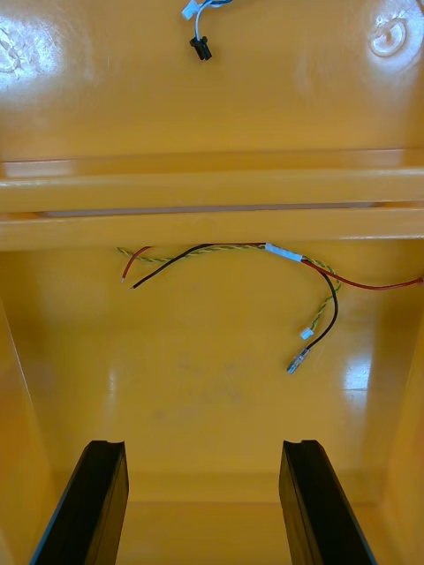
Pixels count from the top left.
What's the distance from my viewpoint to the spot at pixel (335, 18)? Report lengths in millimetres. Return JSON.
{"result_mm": 179}
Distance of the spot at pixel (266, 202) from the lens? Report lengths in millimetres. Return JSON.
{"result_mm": 154}
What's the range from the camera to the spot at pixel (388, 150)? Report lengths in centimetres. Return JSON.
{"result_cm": 20.2}
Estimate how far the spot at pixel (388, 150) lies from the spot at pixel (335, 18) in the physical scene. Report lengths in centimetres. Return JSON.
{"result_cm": 7.6}
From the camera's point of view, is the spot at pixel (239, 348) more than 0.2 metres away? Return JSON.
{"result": true}
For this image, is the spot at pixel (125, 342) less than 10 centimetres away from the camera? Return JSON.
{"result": false}
